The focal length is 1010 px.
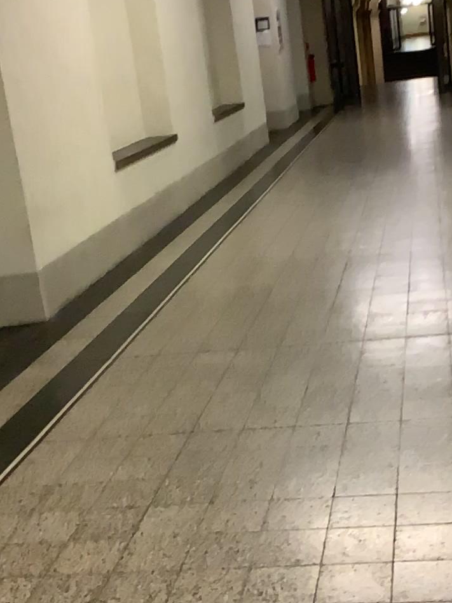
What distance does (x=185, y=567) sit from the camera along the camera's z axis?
9.56 ft

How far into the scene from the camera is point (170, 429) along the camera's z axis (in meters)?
3.95

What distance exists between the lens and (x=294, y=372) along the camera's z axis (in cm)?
438

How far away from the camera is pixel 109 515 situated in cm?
331

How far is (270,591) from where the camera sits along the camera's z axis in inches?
107

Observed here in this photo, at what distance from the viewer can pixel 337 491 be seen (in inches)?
128

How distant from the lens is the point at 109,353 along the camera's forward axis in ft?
16.4
